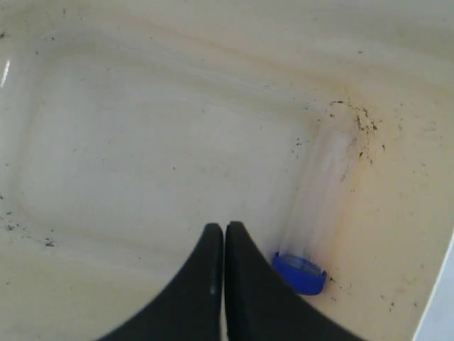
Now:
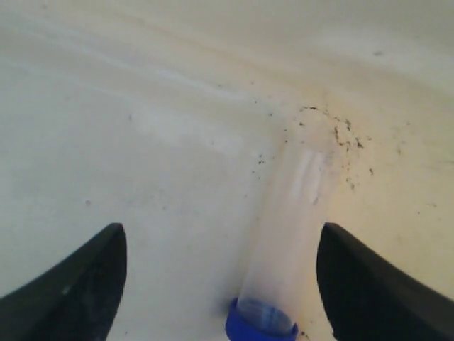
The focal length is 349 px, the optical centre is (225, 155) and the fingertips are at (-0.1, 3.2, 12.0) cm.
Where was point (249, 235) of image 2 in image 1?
[289, 201]
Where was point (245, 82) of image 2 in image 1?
[286, 83]
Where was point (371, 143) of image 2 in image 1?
[382, 124]
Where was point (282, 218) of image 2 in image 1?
[315, 188]
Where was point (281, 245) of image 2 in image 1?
[313, 210]
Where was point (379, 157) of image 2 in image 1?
[388, 134]
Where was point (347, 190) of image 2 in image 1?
[367, 164]
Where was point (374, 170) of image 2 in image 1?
[385, 146]
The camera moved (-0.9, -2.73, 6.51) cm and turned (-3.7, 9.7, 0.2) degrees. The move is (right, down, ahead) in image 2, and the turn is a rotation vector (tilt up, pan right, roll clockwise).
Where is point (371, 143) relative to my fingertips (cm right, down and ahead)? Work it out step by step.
Same point in image 1: (382, 124)
Lens distortion: small
Without the rotation = (382, 124) rotated by (3.7, -9.7, -0.2) degrees = (316, 103)
Shift in x = 316 − 371 = -55 px
Pixels from centre = 316 − 225 = 91 px
Depth = (focal length × move right − pixels from centre × move ahead) / shift = (349 × (-0.9) − 91 × 6.51) / (-55) = (-314.1 − 592.41) / (-55) = -906.51 / (-55) = 16.5 cm
Right of the camera = (x − centre x) × depth / focal length = (371 − 225) × 16.5 / 349 = 6.9 cm
Down from the camera = (y − centre y) × depth / focal length = (143 − 155) × 16.5 / 349 = -0.6 cm
From the fingertips = (right, down, depth) − fingertips = (6.9, -0.6, 16.5) − (-0.1, 3.2, 12.0) = (7.0, -3.8, 4.5) cm
Between the fingers? no
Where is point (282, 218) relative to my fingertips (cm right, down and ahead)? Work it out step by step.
Same point in image 1: (315, 188)
Lens distortion: small
Without the rotation = (315, 188) rotated by (3.7, -9.7, -0.2) degrees = (254, 165)
Shift in y = 165 − 218 = -53 px
Pixels from centre = 165 − 155 = 10 px
Depth = (focal length × move down − pixels from centre × move ahead) / shift = (349 × (-2.73) − 10 × 6.51) / (-53) = (-952.77 − 65.1) / (-53) = -1017.87 / (-53) = 19.2 cm
Right of the camera = (x − centre x) × depth / focal length = (282 − 225) × 19.2 / 349 = 3.1 cm
Down from the camera = (y − centre y) × depth / focal length = (218 − 155) × 19.2 / 349 = 3.5 cm
From the fingertips = (right, down, depth) − fingertips = (3.1, 3.5, 19.2) − (-0.1, 3.2, 12.0) = (3.2, 0.3, 7.2) cm
Between the fingers? no
